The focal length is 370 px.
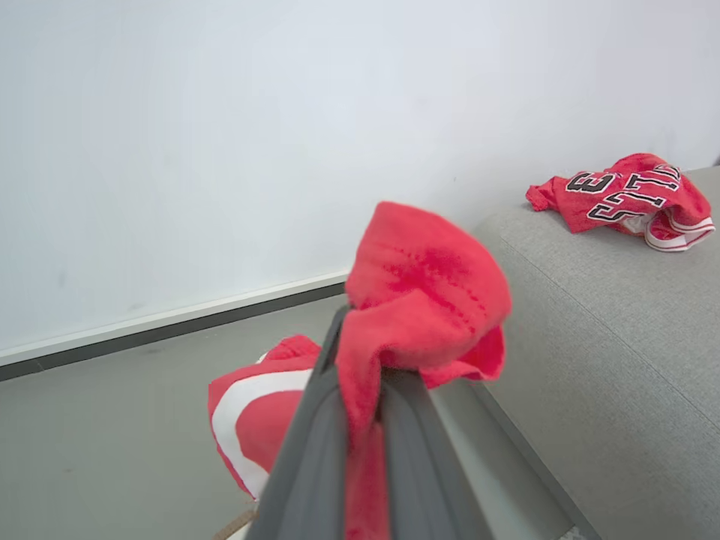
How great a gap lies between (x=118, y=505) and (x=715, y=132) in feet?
6.24

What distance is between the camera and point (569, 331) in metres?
0.47

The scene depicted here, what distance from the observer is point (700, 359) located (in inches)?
15.57

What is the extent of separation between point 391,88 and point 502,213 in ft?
0.93

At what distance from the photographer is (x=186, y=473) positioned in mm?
554

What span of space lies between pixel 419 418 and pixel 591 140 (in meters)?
1.12

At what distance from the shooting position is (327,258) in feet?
2.67

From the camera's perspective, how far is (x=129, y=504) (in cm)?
51.1

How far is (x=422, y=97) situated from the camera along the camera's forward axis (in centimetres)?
66.9

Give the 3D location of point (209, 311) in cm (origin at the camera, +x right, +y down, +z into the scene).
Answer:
(-30.8, 8.5, 74.1)

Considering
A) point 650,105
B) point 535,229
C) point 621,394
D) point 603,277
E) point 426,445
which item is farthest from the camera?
point 650,105

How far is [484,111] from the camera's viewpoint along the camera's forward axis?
0.75 m

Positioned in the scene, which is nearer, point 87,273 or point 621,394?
point 621,394

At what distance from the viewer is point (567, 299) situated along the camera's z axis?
19.01 inches

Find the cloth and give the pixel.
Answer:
(426, 292)

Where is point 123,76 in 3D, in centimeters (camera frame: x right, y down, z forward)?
(-30.0, -24.7, 46.0)

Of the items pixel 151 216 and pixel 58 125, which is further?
pixel 151 216

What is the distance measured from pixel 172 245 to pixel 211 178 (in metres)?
0.14
